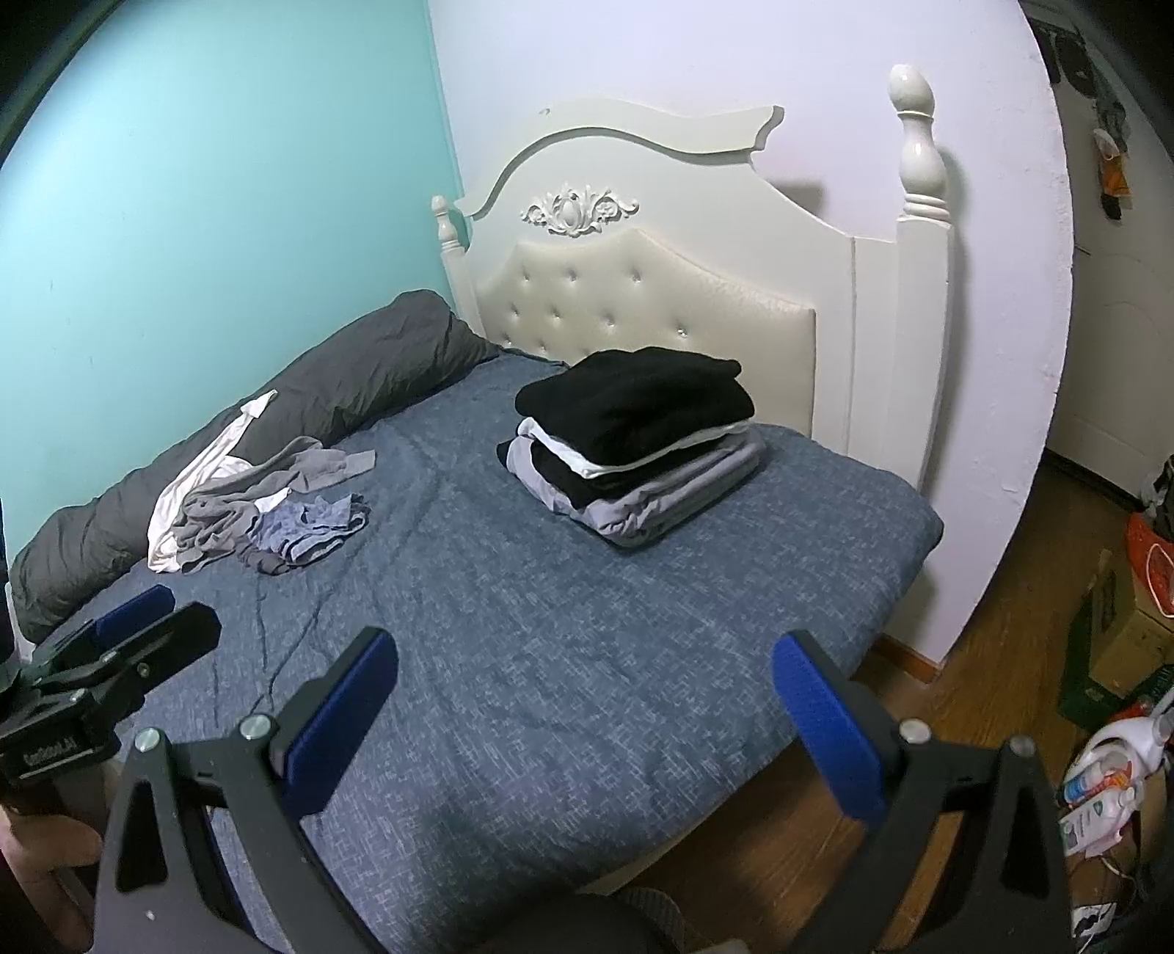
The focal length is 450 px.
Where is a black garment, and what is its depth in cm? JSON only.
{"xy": [621, 405], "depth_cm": 47.0}
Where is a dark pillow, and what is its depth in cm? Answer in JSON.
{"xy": [405, 349], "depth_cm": 111.6}
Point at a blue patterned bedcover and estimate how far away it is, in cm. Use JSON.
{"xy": [580, 704], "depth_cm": 40.1}
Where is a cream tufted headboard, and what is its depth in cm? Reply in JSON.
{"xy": [629, 227], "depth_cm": 72.6}
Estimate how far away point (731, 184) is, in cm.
52.3
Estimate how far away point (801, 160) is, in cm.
48.2
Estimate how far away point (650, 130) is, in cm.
54.6
